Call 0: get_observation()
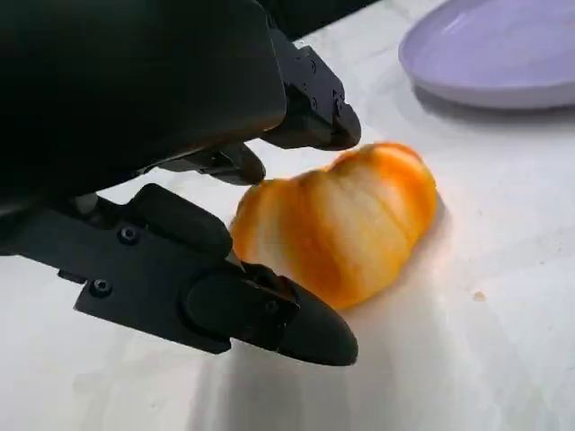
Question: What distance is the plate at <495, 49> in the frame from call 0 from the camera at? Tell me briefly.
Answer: The plate at <495, 49> in the frame from call 0 sits about 0.267 m away.

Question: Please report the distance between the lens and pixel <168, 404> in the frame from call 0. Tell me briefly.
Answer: 0.173 m from the camera.

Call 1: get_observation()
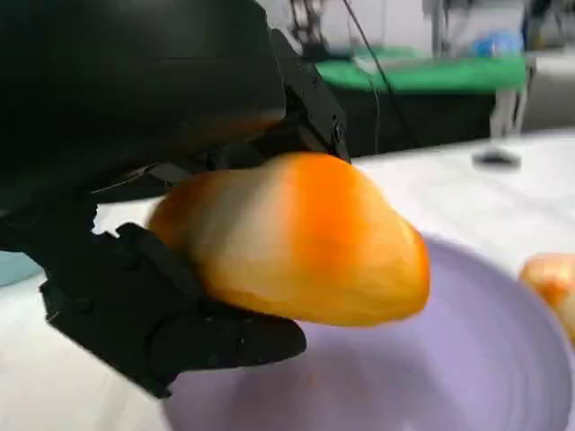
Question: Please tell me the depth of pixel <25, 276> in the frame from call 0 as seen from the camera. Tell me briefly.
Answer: It's roughly 0.357 m from the lens.

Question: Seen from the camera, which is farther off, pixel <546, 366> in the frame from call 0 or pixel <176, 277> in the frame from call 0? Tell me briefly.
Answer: Probably pixel <546, 366> in the frame from call 0.

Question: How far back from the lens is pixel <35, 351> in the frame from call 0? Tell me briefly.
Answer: The depth is 0.253 m.

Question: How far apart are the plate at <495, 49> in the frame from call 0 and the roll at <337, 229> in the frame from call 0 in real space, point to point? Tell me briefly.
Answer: Roughly 0.226 m.

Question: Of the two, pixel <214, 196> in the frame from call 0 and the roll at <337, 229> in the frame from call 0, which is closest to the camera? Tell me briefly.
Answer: The roll at <337, 229> in the frame from call 0 is nearer.

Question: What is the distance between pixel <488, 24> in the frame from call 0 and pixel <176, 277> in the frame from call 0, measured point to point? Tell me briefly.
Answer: The distance is about 0.325 m.

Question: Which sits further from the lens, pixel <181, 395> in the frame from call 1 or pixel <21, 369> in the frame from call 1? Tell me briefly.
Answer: Pixel <21, 369> in the frame from call 1 is the farther one.

